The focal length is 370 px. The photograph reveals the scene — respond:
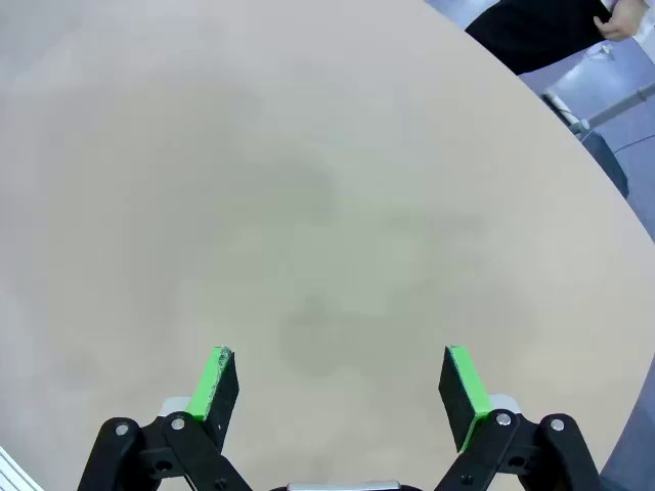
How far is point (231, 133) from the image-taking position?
261 mm

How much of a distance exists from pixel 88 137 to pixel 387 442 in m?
0.334

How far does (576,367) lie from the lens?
0.290m

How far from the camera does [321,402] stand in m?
0.249

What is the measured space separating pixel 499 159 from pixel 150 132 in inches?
11.51

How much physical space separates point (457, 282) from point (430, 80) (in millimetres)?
178

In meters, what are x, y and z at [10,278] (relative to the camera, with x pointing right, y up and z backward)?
(-0.257, -0.021, -0.218)

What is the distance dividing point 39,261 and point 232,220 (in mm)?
163

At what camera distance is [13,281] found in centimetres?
21.8

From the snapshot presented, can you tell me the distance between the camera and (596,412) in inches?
11.43

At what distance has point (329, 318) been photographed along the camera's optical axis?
25.7cm

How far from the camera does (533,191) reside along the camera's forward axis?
30.1 cm

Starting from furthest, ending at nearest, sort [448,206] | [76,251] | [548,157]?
1. [548,157]
2. [448,206]
3. [76,251]

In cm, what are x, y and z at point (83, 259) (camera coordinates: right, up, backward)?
(-18.2, -0.5, -23.2)

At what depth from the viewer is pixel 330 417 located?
24.9 centimetres

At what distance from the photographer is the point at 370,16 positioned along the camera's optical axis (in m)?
0.294

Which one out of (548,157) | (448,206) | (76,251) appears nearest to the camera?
(76,251)

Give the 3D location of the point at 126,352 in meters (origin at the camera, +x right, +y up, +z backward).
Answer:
(-0.145, -0.072, -0.230)

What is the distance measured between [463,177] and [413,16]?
170mm

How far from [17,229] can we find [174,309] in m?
0.157

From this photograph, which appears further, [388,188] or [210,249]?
[388,188]

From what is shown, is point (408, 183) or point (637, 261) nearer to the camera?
point (408, 183)

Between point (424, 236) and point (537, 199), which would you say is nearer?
point (424, 236)
